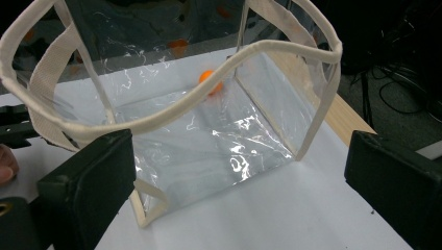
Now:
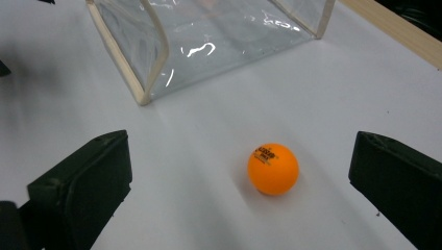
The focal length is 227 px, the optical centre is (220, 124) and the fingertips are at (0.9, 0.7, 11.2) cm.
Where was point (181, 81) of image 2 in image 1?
[177, 203]
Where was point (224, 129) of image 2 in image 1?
out of view
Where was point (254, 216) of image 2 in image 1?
out of view
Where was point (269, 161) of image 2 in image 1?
out of view
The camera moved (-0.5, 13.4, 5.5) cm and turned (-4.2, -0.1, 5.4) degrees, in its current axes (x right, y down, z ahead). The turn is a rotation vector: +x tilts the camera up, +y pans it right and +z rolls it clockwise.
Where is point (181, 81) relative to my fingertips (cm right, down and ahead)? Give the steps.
Match in image 1: (177, 203)
Lens distortion: small
With the camera's turn undone = (177, 203) rotated by (4.2, 0.1, -5.4) degrees = (185, 188)
Parallax in y = 188 - 81 = 107 px
Pixels from centre = 188 - 124 = 64 px
Depth = (focal length × move down - pixels from centre × move ahead) / parallax = (227 × 13.4 - 64 × 5.5) / 107 = (3041.8 - 352) / 107 = 2689.8 / 107 = 25.1 cm
Right of the camera = (x - centre x) × depth / focal length = (181 - 220) × 25.1 / 227 = -4.3 cm
Down from the camera = (y - centre y) × depth / focal length = (81 - 124) × 25.1 / 227 = -4.8 cm
Offset = (right, down, depth) - fingertips = (-4.3, -4.8, 25.1) - (0.9, 0.7, 11.2) = (-5.2, -5.5, 13.9) cm
If I closed now, would that point be between the fingertips? no
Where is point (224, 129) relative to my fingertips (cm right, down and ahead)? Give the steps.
Match in image 1: out of view, so can't triangulate
Depth ≈ 21.9 cm
Right of the camera = (x - centre x) × depth / focal length = (224 - 220) × 21.9 / 227 = 0.4 cm
Down from the camera = (y - centre y) × depth / focal length = (129 - 124) × 21.9 / 227 = 0.5 cm
Offset = (right, down, depth) - fingertips = (0.4, 0.5, 21.9) - (0.9, 0.7, 11.2) = (-0.5, -0.2, 10.7) cm
If I closed now, would that point be between the fingertips? no
